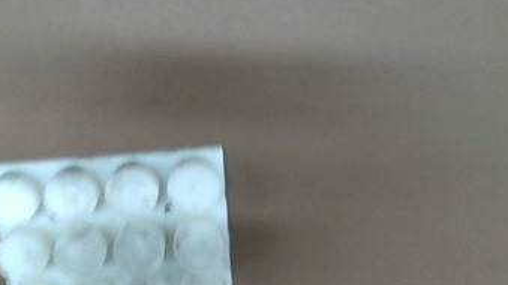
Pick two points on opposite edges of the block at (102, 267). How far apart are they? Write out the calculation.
Physical size ≈ 12.3 cm
Edge pixels: (2, 275), (230, 259)
Size in the image = √((230 - 2)² + (275 - 259)²) = 229 px
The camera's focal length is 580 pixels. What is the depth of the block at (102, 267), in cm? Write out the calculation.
Depth = focal length · physical size / size in the image = 580 · 12.3 / 229 = 31.2 cm
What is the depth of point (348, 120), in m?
0.30
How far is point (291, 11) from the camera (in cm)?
28.6
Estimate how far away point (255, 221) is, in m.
0.32
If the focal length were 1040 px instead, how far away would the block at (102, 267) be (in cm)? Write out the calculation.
Depth = focal length · physical size / size in the image = 1040 · 12.3 / 229 = 55.9 cm
